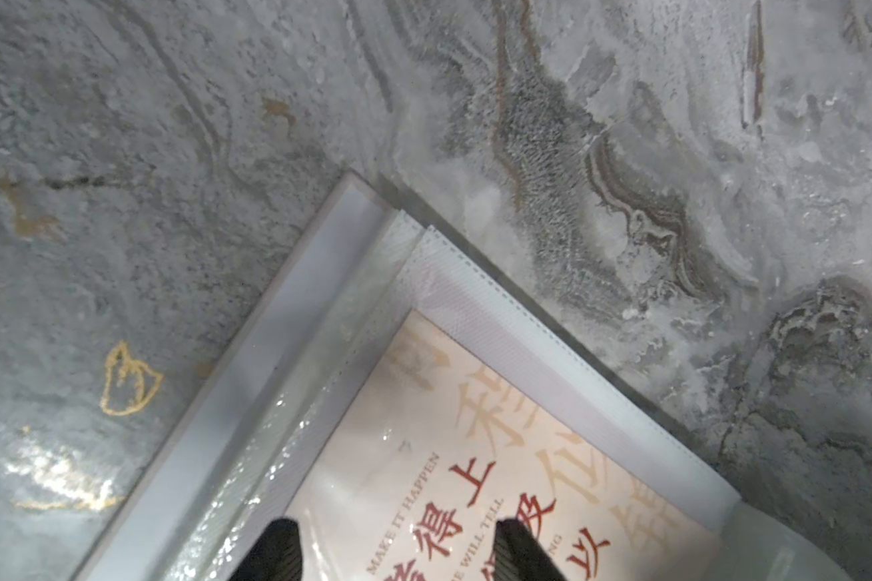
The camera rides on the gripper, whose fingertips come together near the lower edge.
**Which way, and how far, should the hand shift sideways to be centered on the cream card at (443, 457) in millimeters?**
right 12

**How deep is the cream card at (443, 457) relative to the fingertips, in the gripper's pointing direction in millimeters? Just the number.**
34

